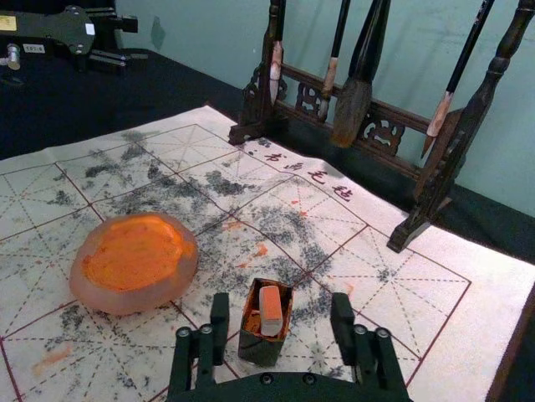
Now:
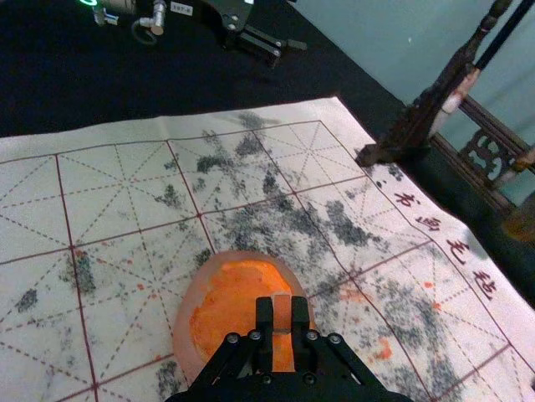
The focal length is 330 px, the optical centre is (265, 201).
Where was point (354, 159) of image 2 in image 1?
[228, 141]
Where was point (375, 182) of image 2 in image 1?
[247, 152]
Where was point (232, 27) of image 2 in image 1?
[79, 52]
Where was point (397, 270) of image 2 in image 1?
[267, 199]
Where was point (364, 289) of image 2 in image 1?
[242, 218]
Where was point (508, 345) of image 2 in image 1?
[366, 226]
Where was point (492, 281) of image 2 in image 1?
[349, 190]
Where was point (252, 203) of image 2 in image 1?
[139, 187]
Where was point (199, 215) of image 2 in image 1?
[90, 204]
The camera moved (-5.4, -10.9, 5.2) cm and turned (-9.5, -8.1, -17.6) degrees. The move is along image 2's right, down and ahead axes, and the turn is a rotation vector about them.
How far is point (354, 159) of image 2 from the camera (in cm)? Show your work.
Match in image 1: (228, 141)
Lens distortion: small
Corrected for the turn = (228, 141) rotated by (9.5, 8.1, 17.6) degrees = (303, 81)
Disparity in y = 81 − 159 = -78 px
Pixels from centre = 81 − 201 = -120 px
Depth = (focal length × move down − pixels from centre × move ahead) / disparity = (330 × (-10.9) − (-120) × 5.2) / (-78) = (-3597 − (-624)) / (-78) = -2973 / (-78) = 38.1 cm
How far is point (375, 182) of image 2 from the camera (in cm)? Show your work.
Match in image 1: (247, 152)
Lens distortion: small
Corrected for the turn = (247, 152) rotated by (9.5, 8.1, 17.6) degrees = (318, 98)
Disparity in y = 98 − 182 = -84 px
Pixels from centre = 98 − 201 = -103 px
Depth = (focal length × move down − pixels from centre × move ahead) / disparity = (330 × (-10.9) − (-103) × 5.2) / (-84) = (-3597 − (-535.6)) / (-84) = -3061.4 / (-84) = 36.4 cm
